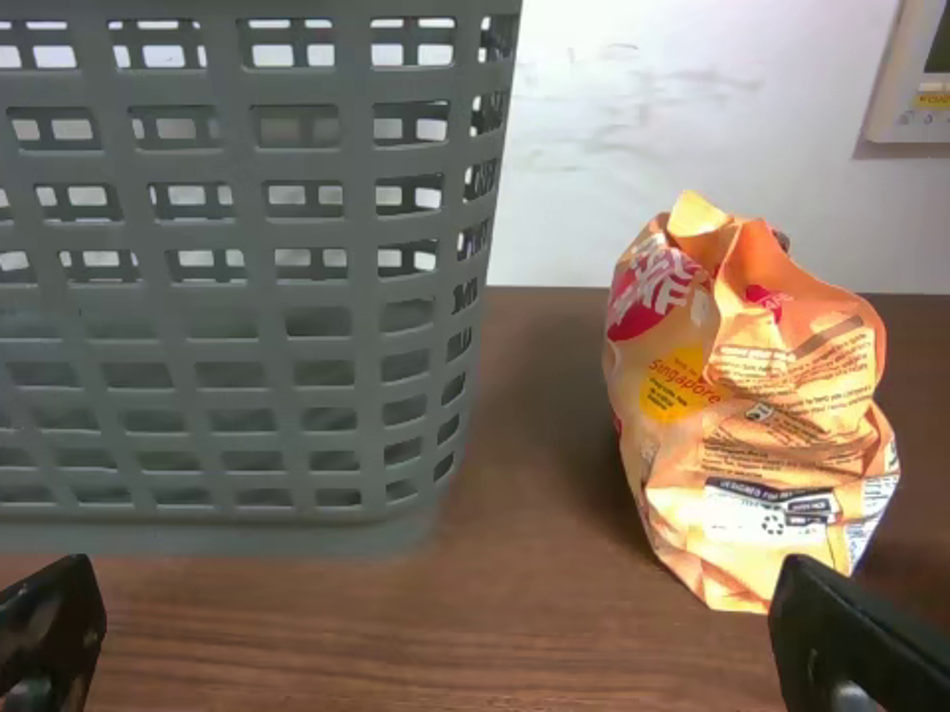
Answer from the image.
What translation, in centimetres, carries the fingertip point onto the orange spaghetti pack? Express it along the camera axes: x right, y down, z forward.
11.6, -3.8, 15.4

